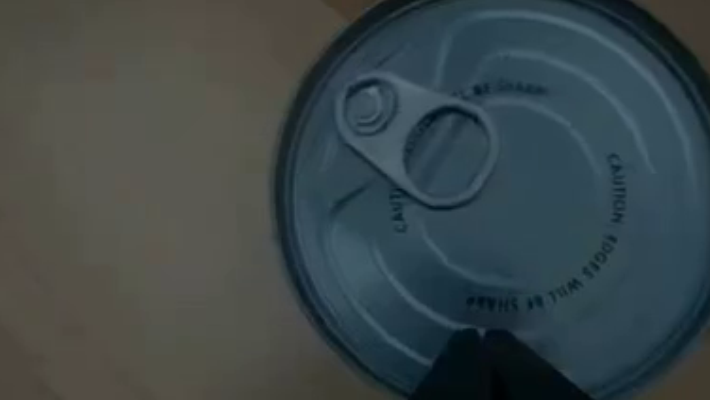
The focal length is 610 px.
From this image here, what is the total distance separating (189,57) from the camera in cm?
15.0

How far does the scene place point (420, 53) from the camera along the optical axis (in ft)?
0.40

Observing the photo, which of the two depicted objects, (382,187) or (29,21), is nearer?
(382,187)

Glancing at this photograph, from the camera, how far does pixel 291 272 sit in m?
0.12

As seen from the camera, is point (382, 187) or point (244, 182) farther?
point (244, 182)

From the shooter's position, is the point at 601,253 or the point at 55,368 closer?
the point at 601,253

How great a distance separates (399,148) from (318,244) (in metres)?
0.03

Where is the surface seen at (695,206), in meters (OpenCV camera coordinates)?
(0.062, 0.001, 0.106)

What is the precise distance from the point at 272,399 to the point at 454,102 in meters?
0.07

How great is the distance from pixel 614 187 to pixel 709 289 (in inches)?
1.00

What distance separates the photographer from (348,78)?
124 millimetres

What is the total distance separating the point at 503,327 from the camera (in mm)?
109

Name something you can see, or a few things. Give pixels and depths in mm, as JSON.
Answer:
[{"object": "blue-labelled tin", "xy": [507, 185], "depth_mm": 113}]

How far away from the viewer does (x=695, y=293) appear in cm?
10.4

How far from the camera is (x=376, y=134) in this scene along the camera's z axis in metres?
0.12

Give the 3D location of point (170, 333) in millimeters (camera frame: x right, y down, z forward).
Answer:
(-40, 29, 138)

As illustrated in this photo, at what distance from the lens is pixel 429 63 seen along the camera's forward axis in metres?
0.12

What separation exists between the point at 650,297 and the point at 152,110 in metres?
0.12
